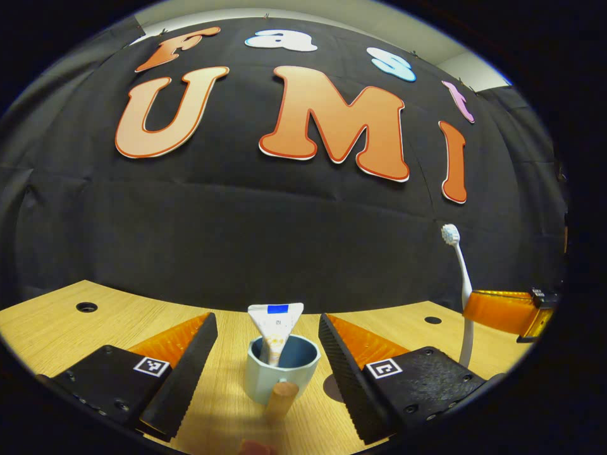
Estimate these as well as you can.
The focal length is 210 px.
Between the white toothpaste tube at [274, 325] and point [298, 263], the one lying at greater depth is point [298, 263].
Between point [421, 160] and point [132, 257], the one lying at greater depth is point [421, 160].
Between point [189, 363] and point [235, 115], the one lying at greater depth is point [235, 115].
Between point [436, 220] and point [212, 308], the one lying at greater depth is point [436, 220].
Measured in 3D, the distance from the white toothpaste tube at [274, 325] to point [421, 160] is 60.1 cm.
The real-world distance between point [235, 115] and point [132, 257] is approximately 47.0 cm.
